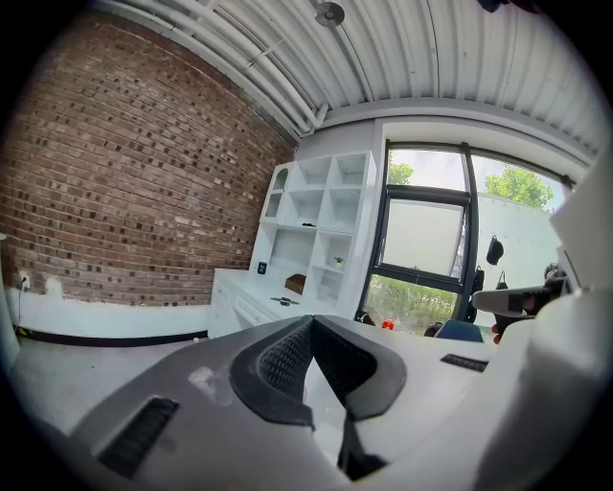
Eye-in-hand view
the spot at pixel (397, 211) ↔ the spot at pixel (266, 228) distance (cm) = 138
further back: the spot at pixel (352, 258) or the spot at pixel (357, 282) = spot at pixel (357, 282)
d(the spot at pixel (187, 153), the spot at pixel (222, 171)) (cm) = 34
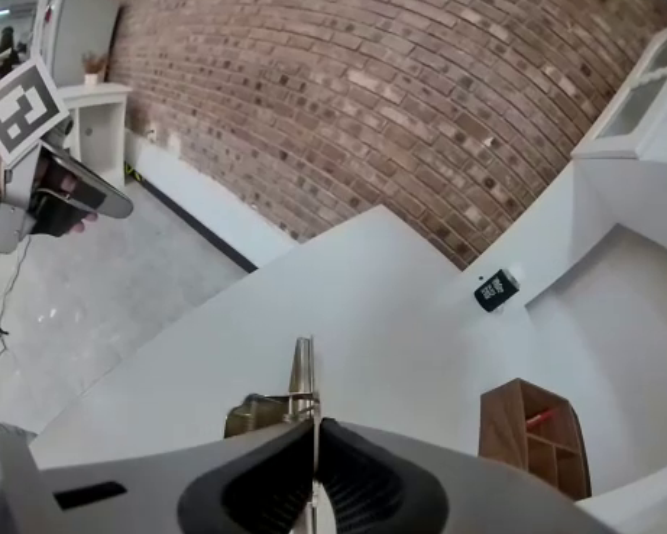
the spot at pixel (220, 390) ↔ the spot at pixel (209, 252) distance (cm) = 127
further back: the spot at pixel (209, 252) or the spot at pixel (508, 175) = spot at pixel (209, 252)
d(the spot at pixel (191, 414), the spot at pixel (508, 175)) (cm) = 95
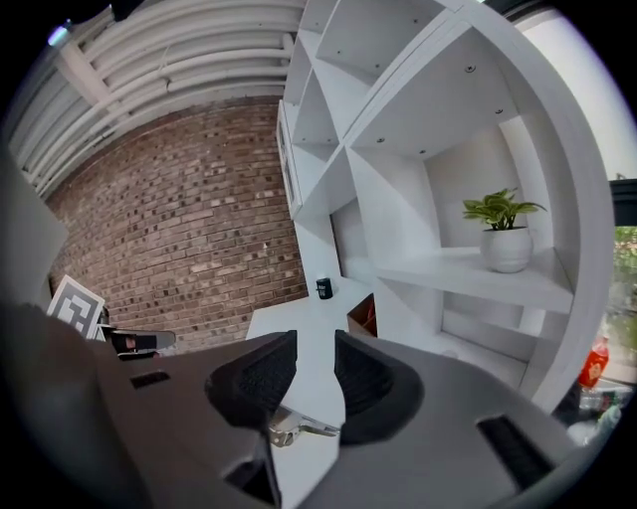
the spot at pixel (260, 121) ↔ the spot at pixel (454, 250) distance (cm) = 147
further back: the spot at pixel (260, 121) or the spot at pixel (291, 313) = spot at pixel (260, 121)
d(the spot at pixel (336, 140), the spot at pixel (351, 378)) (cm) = 85
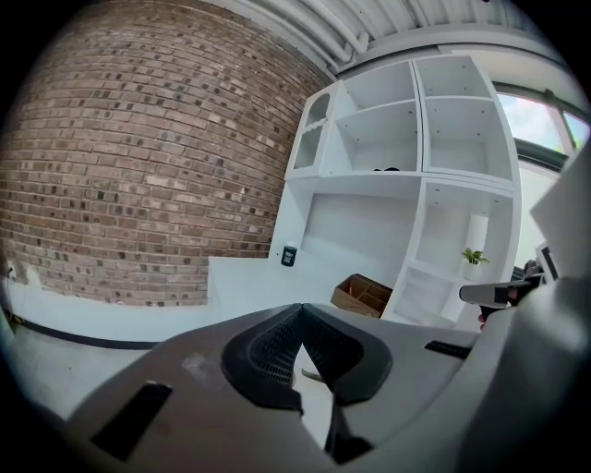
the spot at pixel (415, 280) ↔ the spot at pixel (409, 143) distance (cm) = 63
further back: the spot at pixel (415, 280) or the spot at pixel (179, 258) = spot at pixel (179, 258)
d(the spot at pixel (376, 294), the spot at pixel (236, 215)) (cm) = 83
